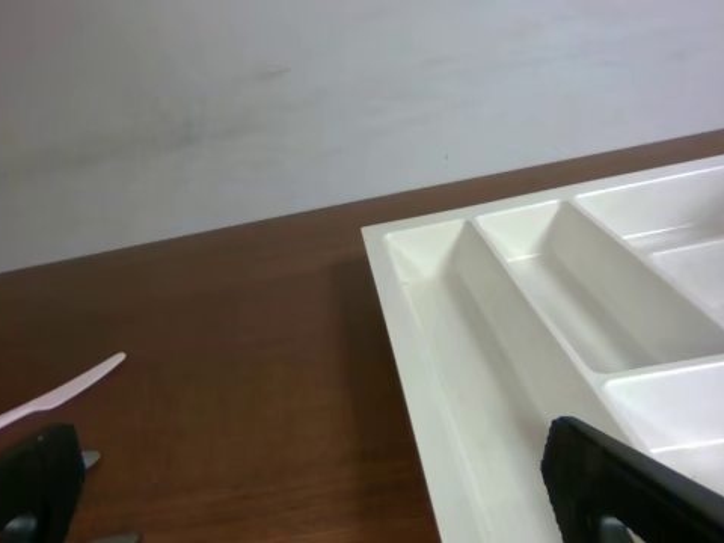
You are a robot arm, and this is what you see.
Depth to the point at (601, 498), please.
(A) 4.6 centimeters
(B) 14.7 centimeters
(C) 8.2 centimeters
(C)
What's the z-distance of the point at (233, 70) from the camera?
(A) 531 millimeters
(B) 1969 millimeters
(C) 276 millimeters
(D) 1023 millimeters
(A)
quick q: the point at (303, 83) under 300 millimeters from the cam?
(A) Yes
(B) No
(B)
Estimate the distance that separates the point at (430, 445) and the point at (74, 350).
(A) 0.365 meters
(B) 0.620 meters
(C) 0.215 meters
(A)
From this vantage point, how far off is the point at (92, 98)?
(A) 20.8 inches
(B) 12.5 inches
(A)
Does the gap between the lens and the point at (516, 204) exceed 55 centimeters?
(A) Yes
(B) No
(B)
